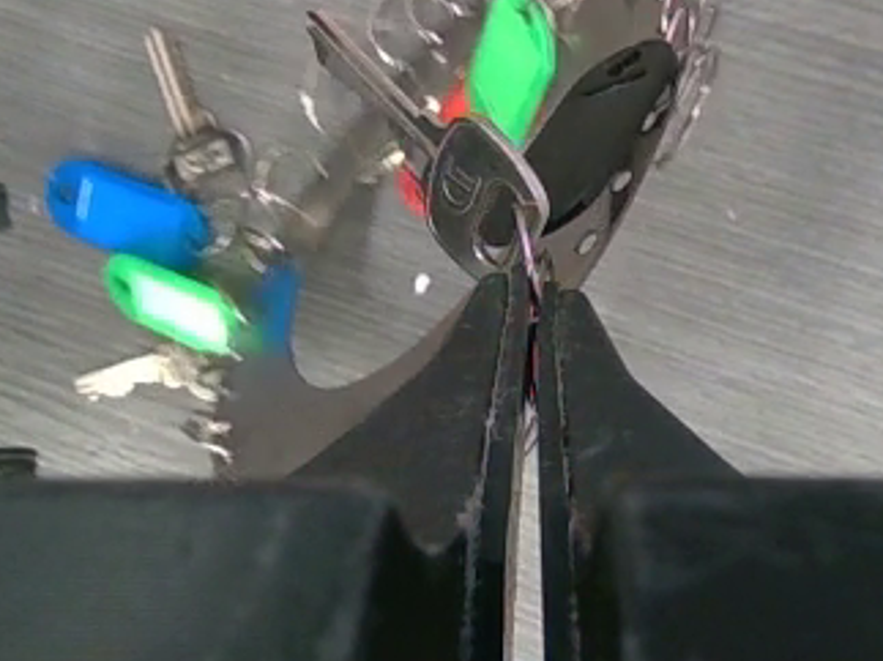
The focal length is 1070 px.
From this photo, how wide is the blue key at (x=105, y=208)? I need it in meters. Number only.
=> 0.020
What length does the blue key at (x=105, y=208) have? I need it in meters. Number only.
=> 0.045
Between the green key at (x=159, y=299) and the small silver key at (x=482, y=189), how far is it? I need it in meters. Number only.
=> 0.159
